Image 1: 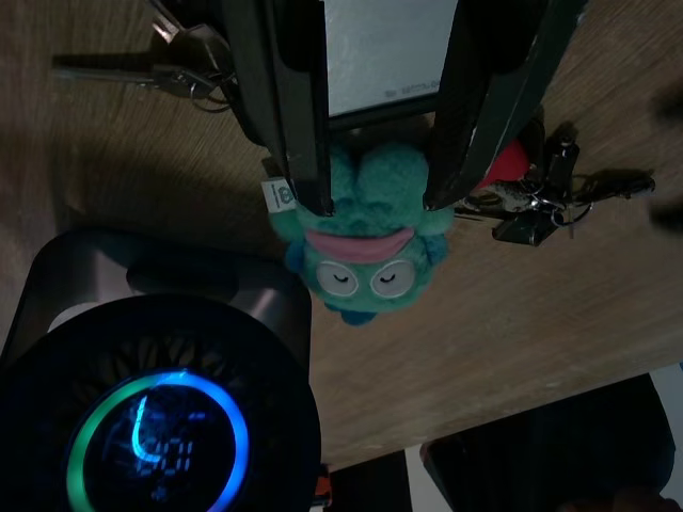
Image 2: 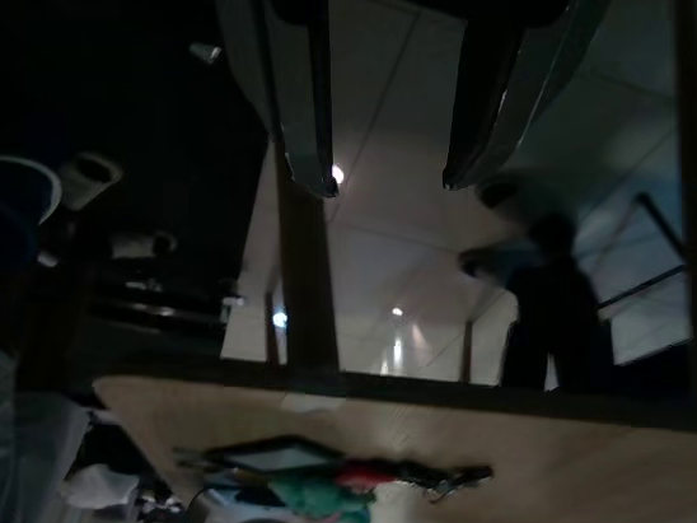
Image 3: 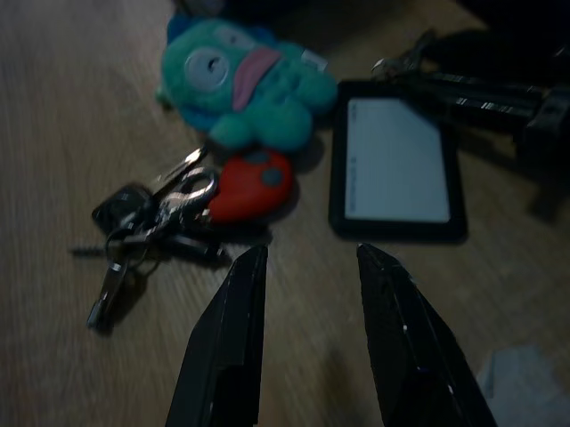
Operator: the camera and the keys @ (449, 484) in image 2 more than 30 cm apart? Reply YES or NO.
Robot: YES.
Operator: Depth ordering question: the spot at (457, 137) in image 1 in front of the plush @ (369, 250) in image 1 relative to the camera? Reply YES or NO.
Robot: YES.
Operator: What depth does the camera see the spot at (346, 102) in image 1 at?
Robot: 17.4 cm.
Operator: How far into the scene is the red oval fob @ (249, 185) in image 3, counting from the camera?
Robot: 19.3 cm.
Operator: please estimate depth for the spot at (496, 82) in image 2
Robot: 7.6 cm.
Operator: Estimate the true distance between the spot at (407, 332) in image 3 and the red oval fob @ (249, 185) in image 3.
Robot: 13.4 cm.
